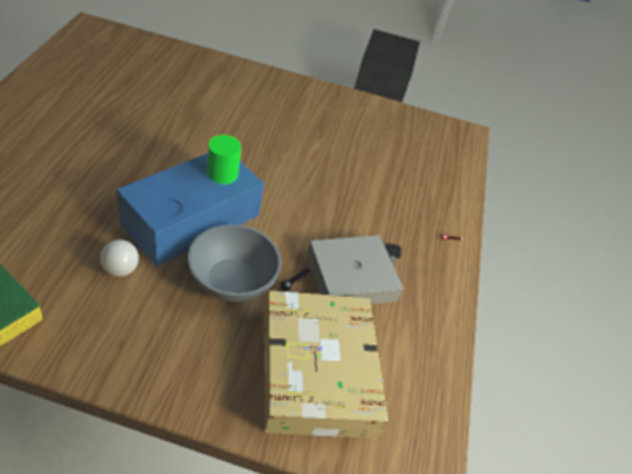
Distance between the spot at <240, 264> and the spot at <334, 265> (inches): 4.6
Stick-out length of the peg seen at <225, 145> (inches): 1.8
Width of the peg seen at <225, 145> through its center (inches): 1.6
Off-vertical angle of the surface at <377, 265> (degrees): 90
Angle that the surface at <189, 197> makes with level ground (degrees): 1
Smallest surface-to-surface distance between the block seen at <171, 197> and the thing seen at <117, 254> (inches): 0.7
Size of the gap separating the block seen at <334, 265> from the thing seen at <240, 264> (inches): 2.0
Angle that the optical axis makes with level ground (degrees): 46
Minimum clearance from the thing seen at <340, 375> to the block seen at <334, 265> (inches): 0.4
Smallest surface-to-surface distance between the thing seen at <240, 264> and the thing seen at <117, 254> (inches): 2.4
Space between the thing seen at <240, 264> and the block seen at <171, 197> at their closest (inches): 0.5
